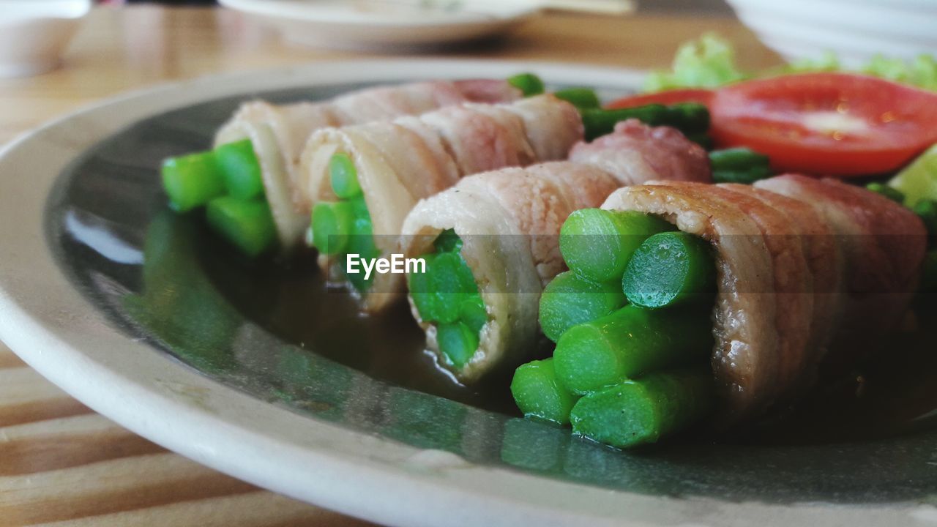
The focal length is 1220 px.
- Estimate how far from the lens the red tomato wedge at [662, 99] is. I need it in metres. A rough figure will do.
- 0.29 m
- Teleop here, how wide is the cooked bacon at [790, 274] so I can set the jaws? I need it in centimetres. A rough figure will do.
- 4 cm
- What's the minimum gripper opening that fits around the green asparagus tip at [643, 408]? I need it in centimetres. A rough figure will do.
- 1 cm
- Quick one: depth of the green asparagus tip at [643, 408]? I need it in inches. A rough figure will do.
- 6 in
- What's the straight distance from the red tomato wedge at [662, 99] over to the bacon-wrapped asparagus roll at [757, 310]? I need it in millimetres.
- 122 mm
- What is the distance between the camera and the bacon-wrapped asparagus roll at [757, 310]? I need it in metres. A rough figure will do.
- 0.17 m
